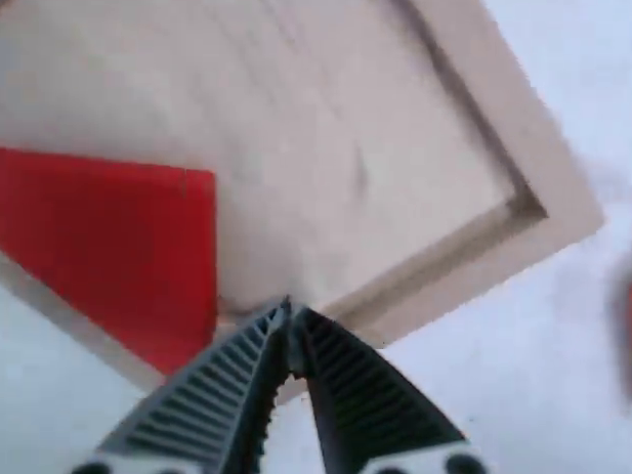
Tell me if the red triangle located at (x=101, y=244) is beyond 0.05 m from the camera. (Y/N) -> Y
